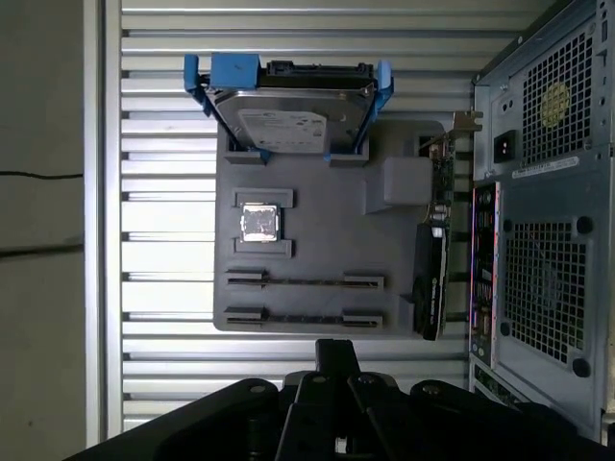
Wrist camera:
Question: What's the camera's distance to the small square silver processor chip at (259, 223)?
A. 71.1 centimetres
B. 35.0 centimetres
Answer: B

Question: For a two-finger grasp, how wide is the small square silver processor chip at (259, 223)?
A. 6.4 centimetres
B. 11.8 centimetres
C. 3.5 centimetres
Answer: C

